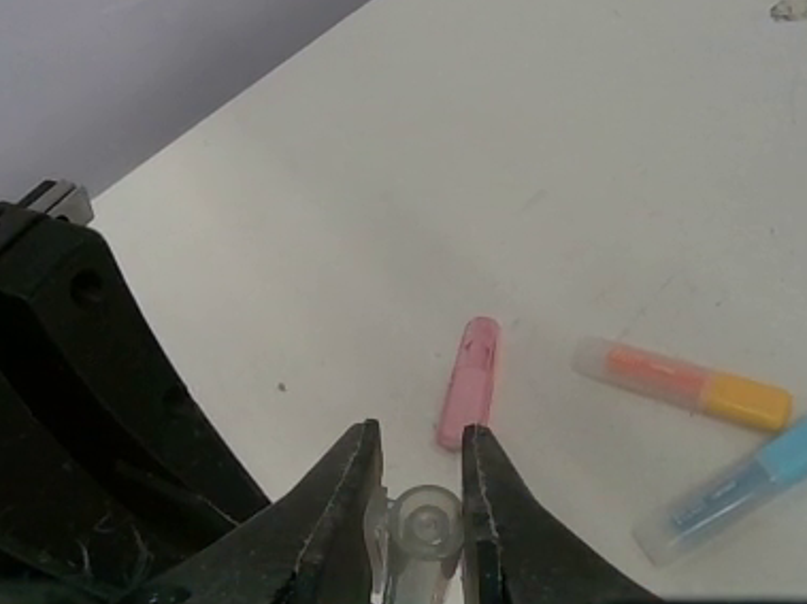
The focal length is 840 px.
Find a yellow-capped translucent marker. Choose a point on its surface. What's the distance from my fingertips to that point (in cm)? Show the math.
Where the fingertips would meet: pixel (421, 447), depth ≈ 14.9 cm
Yellow-capped translucent marker: pixel (703, 390), depth ≈ 44.4 cm
Forward = object depth − fingertip depth = 44.4 − 14.9 = 29.5 cm
Right of the fingertips ≈ 13.8 cm
Down from the fingertips ≈ 0.2 cm
Total distance = √(forward² + right² + down²) = √(29.5² + 13.8² + 0.2²) = 32.6 cm
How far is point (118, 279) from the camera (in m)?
0.16
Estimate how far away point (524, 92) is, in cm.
57.7
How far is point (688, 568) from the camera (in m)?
0.42
